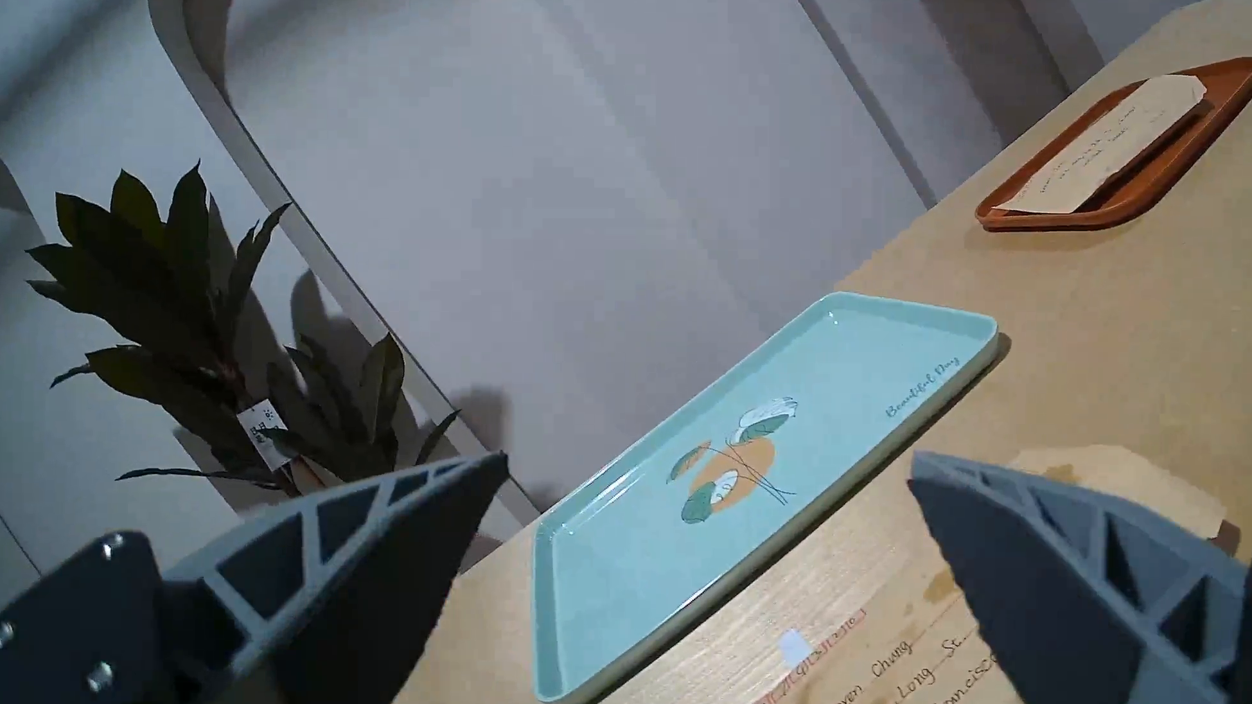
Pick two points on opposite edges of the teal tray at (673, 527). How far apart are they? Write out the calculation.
Physical span ≈ 34.7 cm
Opposite edges: (534, 637), (950, 309)
Span in the image = √((950 − 534)² + (637 − 309)²) = 530 px
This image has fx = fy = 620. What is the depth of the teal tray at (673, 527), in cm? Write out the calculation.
Distance = focal length × physical span ÷ span in the image = 620 × 34.7 ÷ 530 = 40.6 cm
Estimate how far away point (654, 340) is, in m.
1.675
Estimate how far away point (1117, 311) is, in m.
0.329
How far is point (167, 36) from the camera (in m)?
1.197
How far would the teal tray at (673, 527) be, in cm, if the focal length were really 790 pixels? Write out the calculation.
Distance = focal length × physical span ÷ span in the image = 790 × 34.7 ÷ 530 = 51.7 cm
